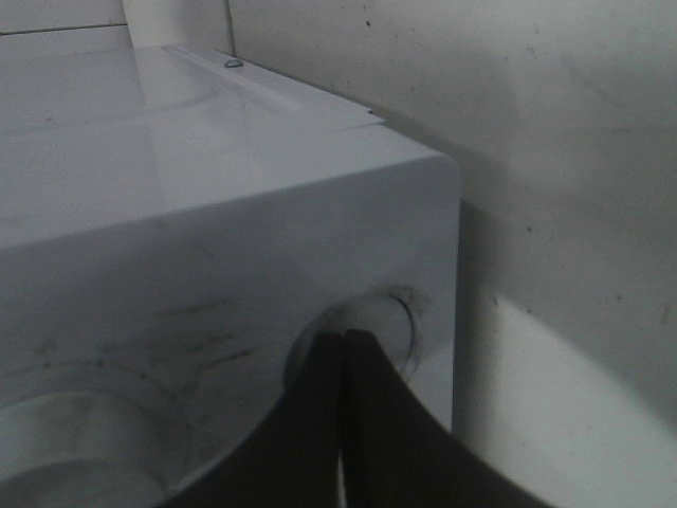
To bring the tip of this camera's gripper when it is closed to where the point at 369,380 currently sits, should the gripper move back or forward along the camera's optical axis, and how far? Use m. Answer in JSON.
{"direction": "back", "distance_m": 0.028}

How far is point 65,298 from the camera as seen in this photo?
0.094 m

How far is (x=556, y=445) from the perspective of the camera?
0.136m

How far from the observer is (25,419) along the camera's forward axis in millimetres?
90

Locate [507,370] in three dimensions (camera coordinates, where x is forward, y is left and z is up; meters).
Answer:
(0.149, -0.047, -0.039)

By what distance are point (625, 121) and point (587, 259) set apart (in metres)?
0.031

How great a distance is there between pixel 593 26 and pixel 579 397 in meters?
0.082

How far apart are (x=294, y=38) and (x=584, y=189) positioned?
17.0 centimetres

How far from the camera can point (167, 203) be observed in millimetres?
101

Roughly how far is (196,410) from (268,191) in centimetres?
4.7

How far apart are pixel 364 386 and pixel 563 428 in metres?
0.070

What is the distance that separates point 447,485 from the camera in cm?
6.3

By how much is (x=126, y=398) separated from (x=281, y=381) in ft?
0.109

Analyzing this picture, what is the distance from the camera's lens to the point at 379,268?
12.2 cm

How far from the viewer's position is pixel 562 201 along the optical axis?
0.118 metres

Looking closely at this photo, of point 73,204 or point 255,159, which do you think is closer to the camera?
point 73,204

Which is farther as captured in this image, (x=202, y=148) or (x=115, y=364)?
(x=202, y=148)

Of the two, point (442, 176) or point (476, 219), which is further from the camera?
point (476, 219)

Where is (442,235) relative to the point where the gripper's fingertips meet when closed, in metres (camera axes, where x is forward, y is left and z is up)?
(0.008, -0.025, 0.031)

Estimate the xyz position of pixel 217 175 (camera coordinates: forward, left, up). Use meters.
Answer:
(0.114, 0.026, 0.012)

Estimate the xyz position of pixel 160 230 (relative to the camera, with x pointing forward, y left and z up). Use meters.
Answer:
(0.098, 0.033, 0.000)

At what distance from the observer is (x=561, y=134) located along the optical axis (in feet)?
0.374

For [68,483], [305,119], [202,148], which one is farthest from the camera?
[305,119]

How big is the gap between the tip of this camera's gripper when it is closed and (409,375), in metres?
0.026

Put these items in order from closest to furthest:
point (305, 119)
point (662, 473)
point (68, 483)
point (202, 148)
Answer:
point (68, 483) → point (662, 473) → point (202, 148) → point (305, 119)

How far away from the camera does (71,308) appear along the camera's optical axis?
9.4 cm

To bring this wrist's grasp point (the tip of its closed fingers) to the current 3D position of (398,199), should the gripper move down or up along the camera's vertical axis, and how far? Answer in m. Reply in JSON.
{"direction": "up", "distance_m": 0.039}
